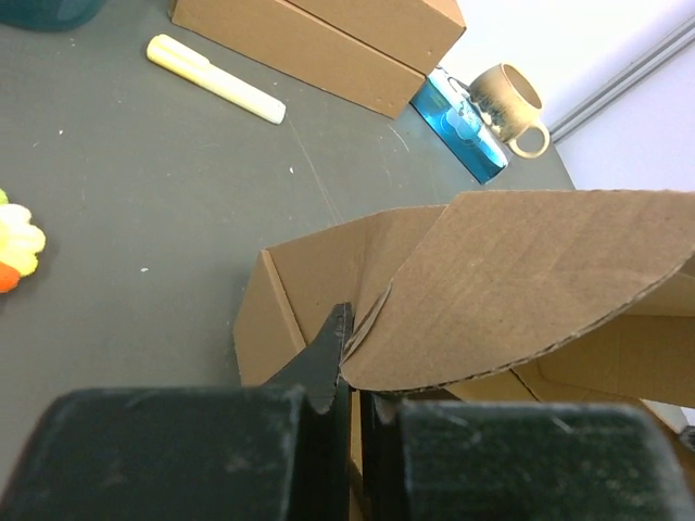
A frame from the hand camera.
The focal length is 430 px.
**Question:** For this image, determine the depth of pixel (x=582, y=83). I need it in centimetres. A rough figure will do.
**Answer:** 78 cm

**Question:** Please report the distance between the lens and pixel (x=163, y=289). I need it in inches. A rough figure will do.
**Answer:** 10 in

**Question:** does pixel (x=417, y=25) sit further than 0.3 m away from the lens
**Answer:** Yes

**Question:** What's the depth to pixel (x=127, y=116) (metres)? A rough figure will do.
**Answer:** 0.30 m

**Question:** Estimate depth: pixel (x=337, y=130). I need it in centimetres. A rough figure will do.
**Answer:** 44 cm

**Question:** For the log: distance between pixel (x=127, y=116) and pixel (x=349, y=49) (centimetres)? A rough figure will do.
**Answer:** 23 cm

